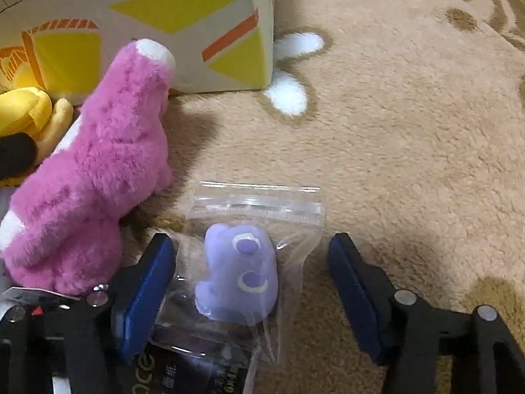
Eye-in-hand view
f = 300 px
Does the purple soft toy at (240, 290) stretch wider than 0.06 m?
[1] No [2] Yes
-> [1] No
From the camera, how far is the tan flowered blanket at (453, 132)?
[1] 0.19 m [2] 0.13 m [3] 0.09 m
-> [2] 0.13 m
